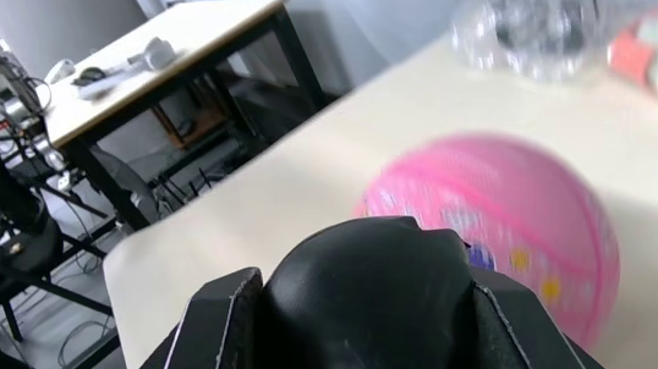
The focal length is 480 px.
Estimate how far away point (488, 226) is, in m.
0.25
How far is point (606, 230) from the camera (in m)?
0.26
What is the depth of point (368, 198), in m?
0.32
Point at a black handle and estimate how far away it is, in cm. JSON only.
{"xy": [360, 320], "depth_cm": 7.7}
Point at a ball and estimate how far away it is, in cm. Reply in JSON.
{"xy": [509, 218], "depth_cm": 24.8}
